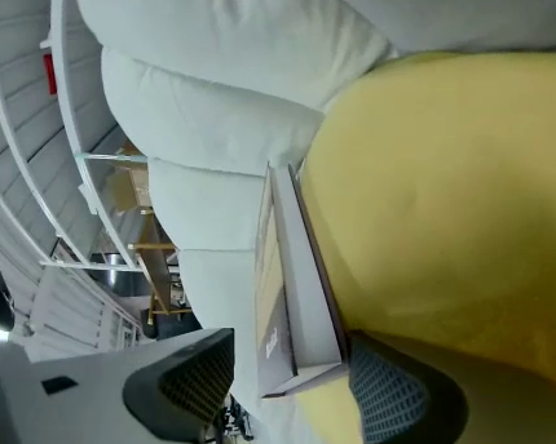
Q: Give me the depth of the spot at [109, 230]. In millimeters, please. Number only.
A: 960
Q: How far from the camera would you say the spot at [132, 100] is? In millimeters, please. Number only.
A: 213
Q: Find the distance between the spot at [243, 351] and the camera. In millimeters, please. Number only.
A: 288
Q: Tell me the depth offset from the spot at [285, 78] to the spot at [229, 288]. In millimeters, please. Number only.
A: 205
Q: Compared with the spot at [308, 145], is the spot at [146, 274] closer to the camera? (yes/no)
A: no
